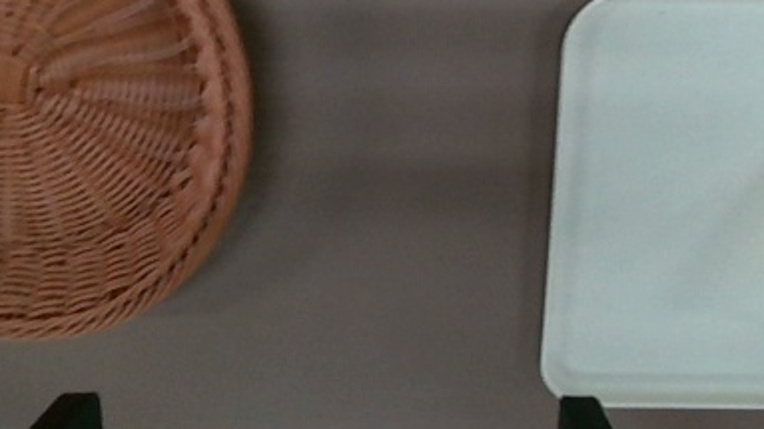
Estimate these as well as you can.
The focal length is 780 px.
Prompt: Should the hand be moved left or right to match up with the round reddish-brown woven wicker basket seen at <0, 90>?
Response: left

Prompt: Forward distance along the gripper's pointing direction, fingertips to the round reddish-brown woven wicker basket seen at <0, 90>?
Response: 11.3 in

